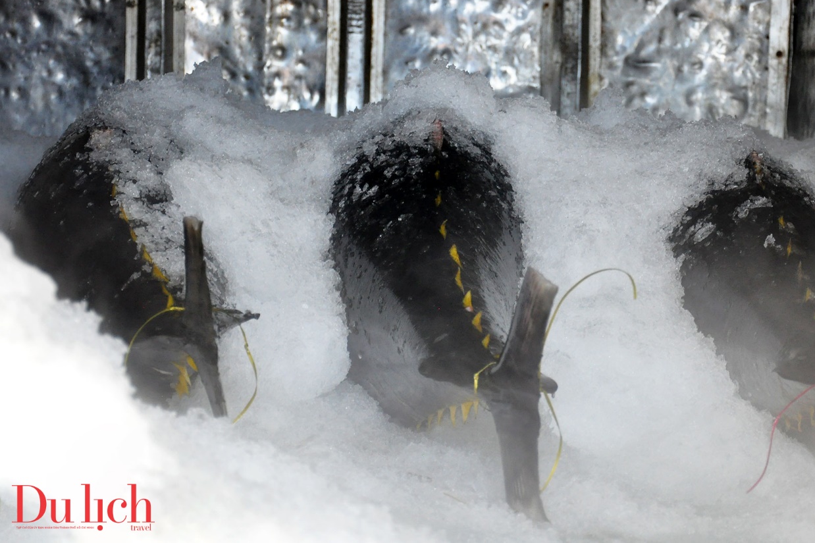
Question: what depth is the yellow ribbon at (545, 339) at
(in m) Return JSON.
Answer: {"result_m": 1.371}

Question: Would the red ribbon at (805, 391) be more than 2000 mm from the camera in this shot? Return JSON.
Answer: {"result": false}

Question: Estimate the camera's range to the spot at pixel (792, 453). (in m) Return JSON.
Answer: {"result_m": 1.523}

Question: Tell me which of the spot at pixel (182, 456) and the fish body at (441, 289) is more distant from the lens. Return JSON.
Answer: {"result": "fish body at (441, 289)"}

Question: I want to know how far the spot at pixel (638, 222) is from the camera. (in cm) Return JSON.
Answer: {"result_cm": 192.0}

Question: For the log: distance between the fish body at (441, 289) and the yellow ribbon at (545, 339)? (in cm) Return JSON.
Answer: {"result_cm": 21.8}

